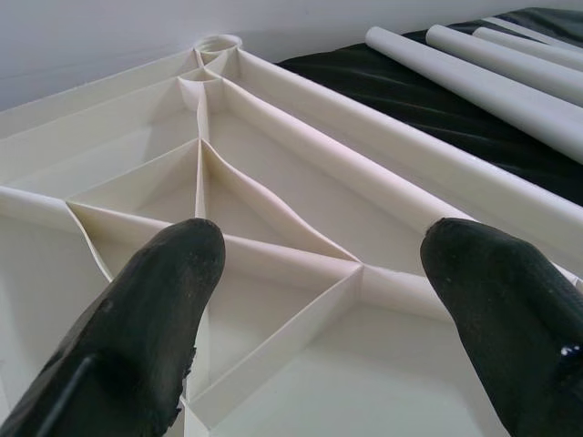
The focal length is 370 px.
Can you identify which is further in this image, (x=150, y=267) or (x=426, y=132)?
(x=426, y=132)

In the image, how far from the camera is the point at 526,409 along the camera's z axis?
0.213 ft

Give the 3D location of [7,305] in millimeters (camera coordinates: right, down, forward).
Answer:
(-193, 57, 246)

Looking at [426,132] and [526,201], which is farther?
[426,132]

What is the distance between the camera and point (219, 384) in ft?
0.607

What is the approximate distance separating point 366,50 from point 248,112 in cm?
23.7

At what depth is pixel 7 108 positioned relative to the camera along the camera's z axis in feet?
1.230

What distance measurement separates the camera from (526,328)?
63 millimetres

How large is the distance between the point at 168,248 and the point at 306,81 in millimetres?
336

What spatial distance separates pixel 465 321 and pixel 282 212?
0.191m

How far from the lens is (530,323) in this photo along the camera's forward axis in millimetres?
63

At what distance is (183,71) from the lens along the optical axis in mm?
427

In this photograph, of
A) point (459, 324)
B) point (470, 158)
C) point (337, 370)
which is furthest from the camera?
point (470, 158)

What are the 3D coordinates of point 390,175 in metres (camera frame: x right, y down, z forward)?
(0.070, -0.033, 0.278)

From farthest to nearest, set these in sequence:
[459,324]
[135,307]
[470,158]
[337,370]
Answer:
[470,158] → [337,370] → [459,324] → [135,307]

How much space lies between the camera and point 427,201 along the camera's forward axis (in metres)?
0.256

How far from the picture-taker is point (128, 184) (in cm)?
28.1

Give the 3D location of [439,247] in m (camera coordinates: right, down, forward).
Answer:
(0.036, 0.007, 0.094)

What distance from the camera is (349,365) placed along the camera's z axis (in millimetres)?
200

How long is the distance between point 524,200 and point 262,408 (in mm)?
214

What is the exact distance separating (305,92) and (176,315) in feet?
1.120

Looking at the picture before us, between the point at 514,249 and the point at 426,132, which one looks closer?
the point at 514,249

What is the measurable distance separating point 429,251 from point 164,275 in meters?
0.066
